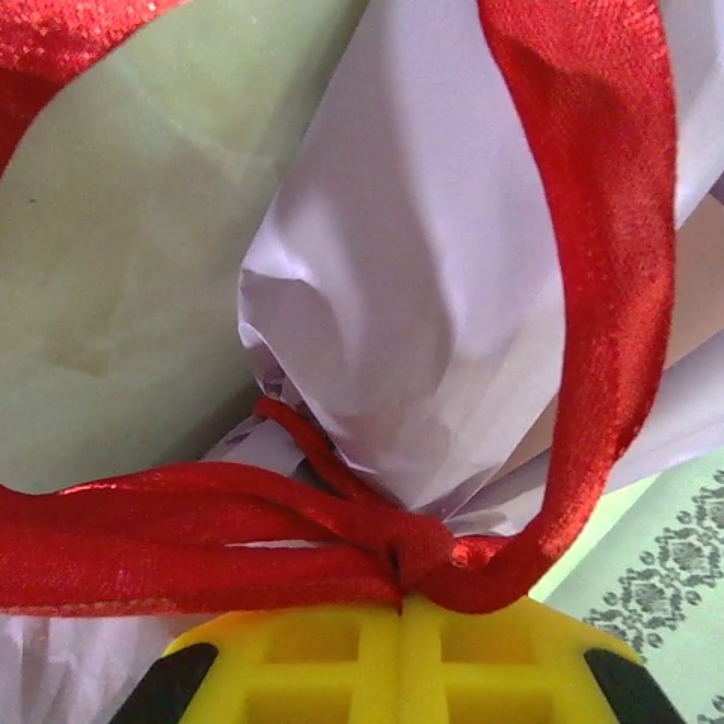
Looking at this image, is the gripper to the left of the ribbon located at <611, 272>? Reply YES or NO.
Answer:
YES.
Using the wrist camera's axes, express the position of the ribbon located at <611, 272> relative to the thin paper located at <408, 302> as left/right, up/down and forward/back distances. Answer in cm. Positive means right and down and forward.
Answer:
[1.9, -0.1, -1.9]
